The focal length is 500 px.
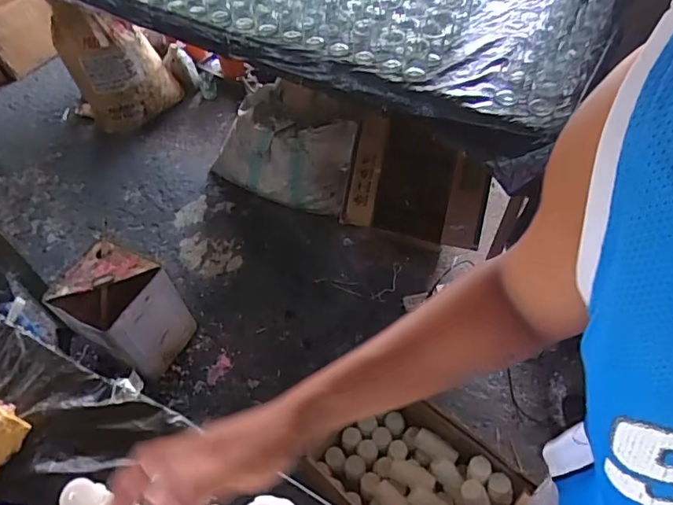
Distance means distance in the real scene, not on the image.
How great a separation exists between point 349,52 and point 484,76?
13.06 inches

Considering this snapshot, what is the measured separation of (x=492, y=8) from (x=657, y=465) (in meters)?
1.376

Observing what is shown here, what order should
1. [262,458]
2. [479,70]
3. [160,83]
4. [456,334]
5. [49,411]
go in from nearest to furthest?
[262,458] < [456,334] < [49,411] < [479,70] < [160,83]

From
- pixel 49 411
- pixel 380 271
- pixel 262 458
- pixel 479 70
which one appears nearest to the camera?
pixel 262 458

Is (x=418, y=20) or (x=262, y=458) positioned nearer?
(x=262, y=458)

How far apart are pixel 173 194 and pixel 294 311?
668mm

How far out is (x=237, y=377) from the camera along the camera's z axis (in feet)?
4.868

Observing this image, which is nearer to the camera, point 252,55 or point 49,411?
point 49,411

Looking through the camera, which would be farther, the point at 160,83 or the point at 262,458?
the point at 160,83

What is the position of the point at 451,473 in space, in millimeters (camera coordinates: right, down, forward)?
(269, 515, 1173)

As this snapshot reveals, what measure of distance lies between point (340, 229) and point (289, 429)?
1352 millimetres

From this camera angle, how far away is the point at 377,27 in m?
1.244

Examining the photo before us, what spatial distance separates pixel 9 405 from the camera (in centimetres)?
71.8

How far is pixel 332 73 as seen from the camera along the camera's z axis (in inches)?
47.94

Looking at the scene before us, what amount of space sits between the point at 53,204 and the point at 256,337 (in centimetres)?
93.7

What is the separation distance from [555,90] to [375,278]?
2.566 feet

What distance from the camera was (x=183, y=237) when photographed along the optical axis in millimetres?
1750

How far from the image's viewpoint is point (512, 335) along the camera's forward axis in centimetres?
45.5

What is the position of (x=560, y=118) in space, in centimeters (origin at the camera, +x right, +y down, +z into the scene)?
(49.3, -29.4, 109.9)

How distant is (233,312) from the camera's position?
159.8cm

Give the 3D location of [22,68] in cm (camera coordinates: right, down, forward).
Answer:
(-138.2, -81.1, 224.5)

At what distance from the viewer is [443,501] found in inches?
44.56

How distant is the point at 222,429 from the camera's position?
412 mm
